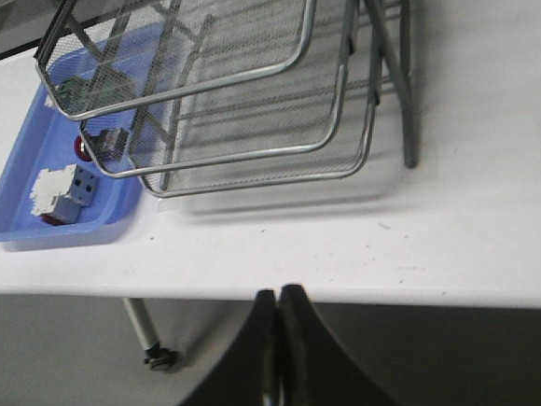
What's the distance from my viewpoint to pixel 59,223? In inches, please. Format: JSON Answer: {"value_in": 23.1}
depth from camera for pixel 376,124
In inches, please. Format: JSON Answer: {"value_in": 16.9}
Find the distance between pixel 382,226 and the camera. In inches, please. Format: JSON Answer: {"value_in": 15.0}
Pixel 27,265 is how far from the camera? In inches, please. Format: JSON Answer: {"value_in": 23.5}
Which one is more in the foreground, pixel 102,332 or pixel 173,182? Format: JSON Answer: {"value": "pixel 173,182"}
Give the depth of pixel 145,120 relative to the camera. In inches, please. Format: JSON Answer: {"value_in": 19.9}
